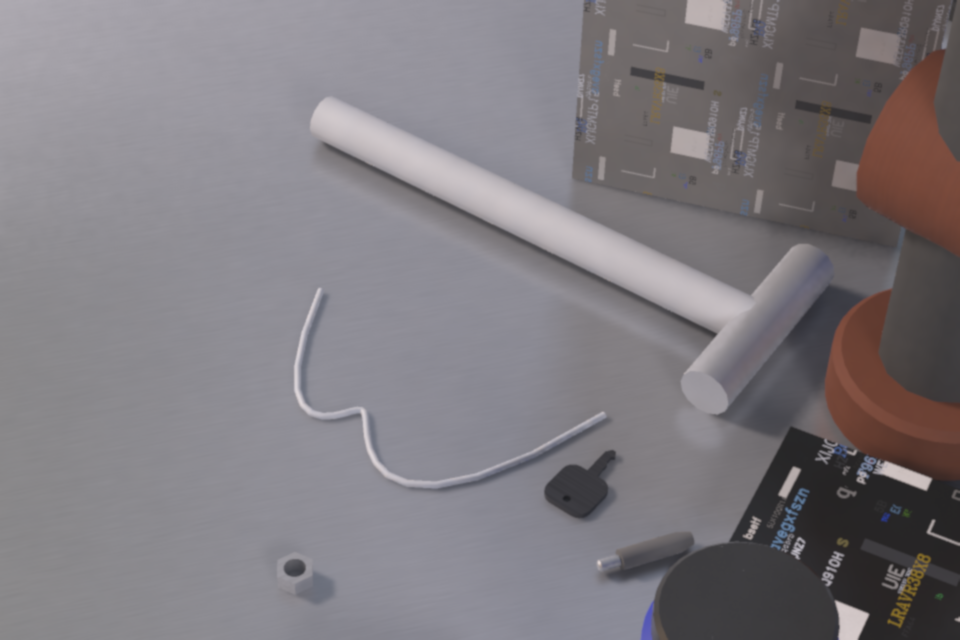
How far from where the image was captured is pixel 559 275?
1123 millimetres

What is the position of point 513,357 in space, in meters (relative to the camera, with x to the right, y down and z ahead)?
(0.017, 0.019, 1.081)

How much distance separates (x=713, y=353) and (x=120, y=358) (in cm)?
29.6

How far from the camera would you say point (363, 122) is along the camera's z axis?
3.826 feet

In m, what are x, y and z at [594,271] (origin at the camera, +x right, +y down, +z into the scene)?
(0.060, -0.025, 1.112)

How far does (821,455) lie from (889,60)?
0.666 feet

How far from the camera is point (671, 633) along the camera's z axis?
31.09 inches

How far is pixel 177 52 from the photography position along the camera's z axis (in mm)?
1245

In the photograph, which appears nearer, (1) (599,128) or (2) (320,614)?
(2) (320,614)

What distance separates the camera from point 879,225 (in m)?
1.13

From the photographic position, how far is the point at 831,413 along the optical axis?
1.05 meters

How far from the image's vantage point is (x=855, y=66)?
3.500ft

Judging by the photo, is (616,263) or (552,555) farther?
(616,263)

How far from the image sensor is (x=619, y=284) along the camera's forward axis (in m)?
1.11

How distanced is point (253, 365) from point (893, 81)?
13.77 inches

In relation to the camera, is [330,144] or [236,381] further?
[330,144]

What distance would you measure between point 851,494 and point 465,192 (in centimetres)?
27.5
